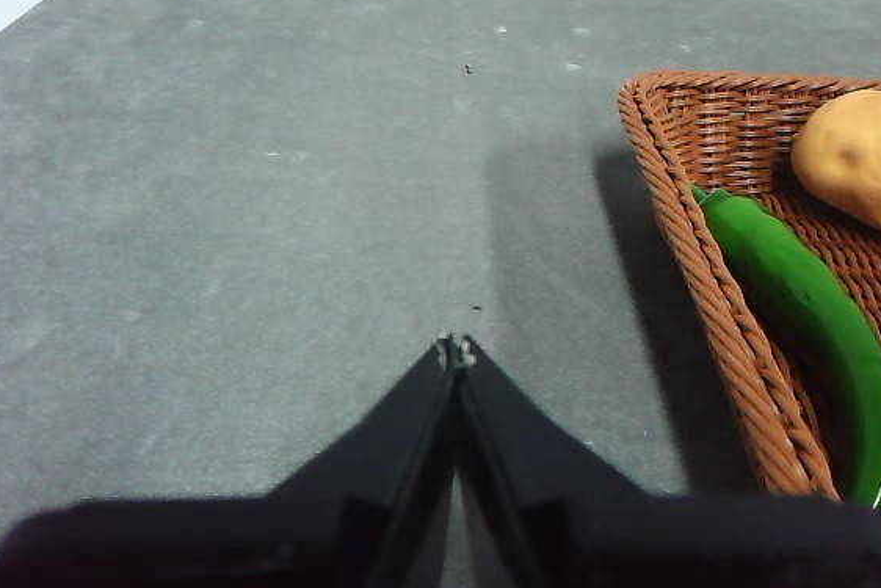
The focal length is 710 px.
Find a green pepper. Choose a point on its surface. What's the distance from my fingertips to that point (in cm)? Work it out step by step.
Where the fingertips would meet: pixel (455, 359), depth ≈ 13.3 cm
Green pepper: pixel (820, 325), depth ≈ 25.3 cm
Forward = object depth − fingertip depth = 25.3 − 13.3 = 12.0 cm
Right of the fingertips ≈ 12.9 cm
Down from the fingertips ≈ 1.2 cm
Straight-line distance = √(forward² + right² + down²) = √(12.0² + 12.9² + 1.2²) = 17.7 cm
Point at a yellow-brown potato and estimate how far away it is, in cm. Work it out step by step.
Location: (877, 157)
Edge pixels: (867, 90), (867, 225)
Size in pixels = 225 − 90 = 135 px
Physical size ≈ 6.2 cm
Depth = focal length × physical size ÷ size in pixels = 710 × 6.2 ÷ 135 = 32.6 cm
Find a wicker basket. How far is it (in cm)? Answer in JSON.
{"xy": [679, 176], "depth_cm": 28.1}
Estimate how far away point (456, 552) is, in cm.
22.0
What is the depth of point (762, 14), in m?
0.621
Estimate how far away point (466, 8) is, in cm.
60.1
